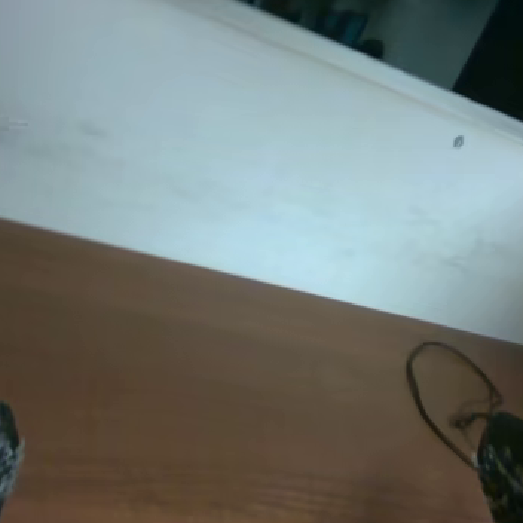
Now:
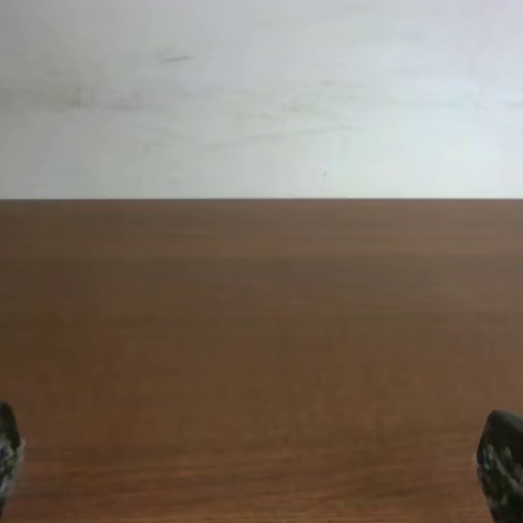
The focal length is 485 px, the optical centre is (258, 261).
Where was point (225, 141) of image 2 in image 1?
[120, 203]
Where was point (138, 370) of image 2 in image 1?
[8, 389]
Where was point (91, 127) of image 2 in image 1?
[9, 161]
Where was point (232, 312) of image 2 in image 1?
[90, 354]
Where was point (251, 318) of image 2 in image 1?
[103, 362]
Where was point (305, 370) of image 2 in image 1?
[131, 411]
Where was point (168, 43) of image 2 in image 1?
[94, 121]
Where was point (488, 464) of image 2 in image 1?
on the gripper
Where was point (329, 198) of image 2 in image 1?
[192, 265]
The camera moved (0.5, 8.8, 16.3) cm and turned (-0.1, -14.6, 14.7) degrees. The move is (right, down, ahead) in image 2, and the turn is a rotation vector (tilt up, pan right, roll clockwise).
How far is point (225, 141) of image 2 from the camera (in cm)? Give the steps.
Same point in image 1: (120, 203)
Lens distortion: small
With the camera's turn undone = (120, 203) rotated by (0.1, 14.6, -14.7) degrees = (236, 225)
Parallax in y = 225 - 141 = 84 px
Pixels from centre = 225 - 261 = -36 px
Depth = (focal length * move down - pixels from centre * move ahead) / parallax = (485 * 8.8 - (-36) * 16.3) / 84 = (4268 - (-586.8)) / 84 = 4854.8 / 84 = 57.8 cm
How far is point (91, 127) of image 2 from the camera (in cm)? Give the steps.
Same point in image 1: (9, 161)
Lens distortion: small
With the camera's turn undone = (9, 161) rotated by (0.1, 14.6, -14.7) degrees = (134, 215)
Parallax in y = 215 - 127 = 88 px
Pixels from centre = 215 - 261 = -46 px
Depth = (focal length * move down - pixels from centre * move ahead) / parallax = (485 * 8.8 - (-46) * 16.3) / 88 = (4268 - (-749.8)) / 88 = 5017.8 / 88 = 57.0 cm
